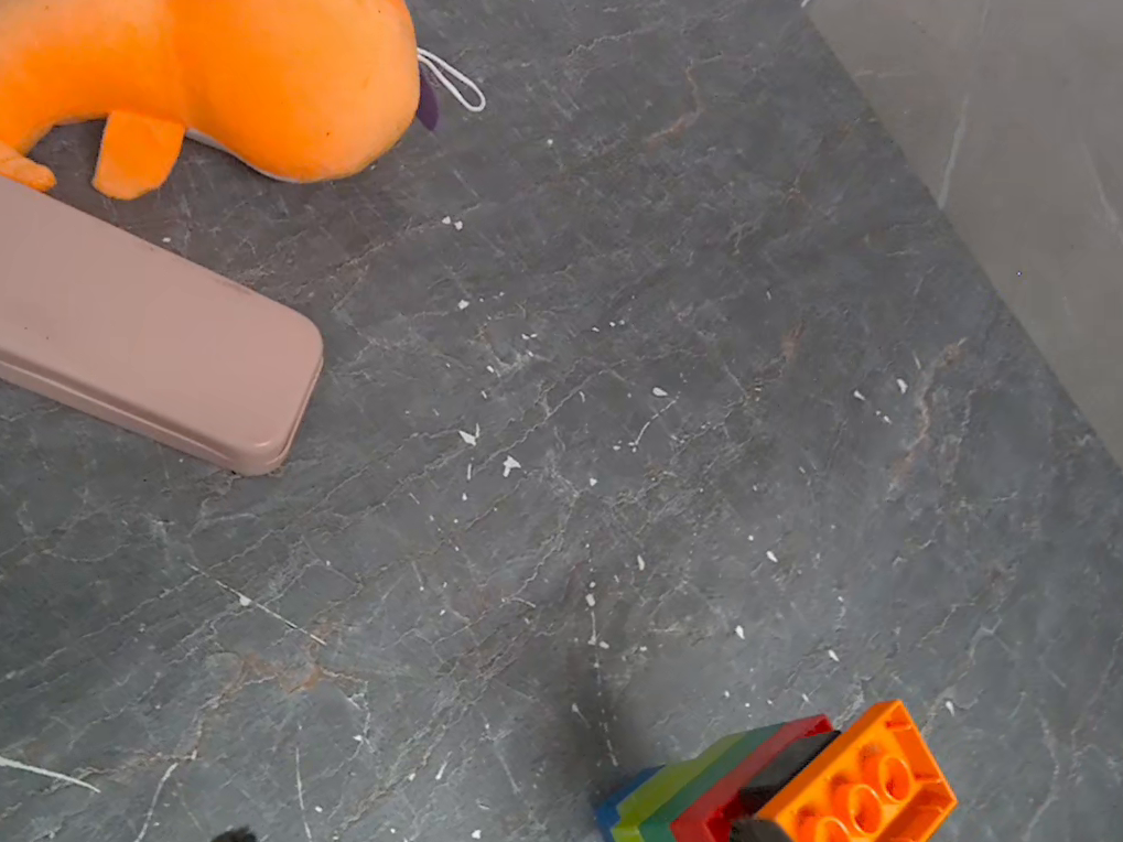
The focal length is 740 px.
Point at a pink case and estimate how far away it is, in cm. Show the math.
Position in the image: (9, 282)
Edge pixels: (53, 398), (124, 232)
Apparent span = sqrt((124 - 53)**2 + (398 - 232)**2) = 181 px
True span ~ 6.9 cm
Depth = focal length * true span / apparent span = 740 * 6.9 / 181 = 28.2 cm
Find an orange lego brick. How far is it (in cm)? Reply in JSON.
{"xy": [862, 810], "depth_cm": 21.0}
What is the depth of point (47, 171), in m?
0.308
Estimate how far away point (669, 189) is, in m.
0.503
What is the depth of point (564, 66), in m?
0.515
